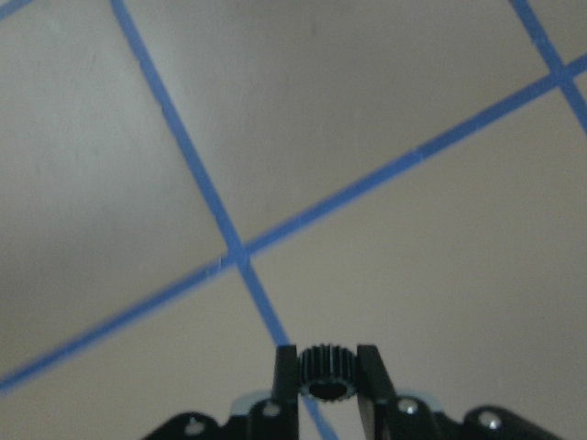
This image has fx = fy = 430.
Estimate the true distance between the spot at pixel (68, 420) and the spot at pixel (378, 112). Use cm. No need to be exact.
The distance is about 31 cm.
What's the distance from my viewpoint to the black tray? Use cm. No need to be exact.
The camera can't see the black tray from here.
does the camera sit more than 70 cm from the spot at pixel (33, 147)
No.
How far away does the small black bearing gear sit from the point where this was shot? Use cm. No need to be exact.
14 cm from the camera.
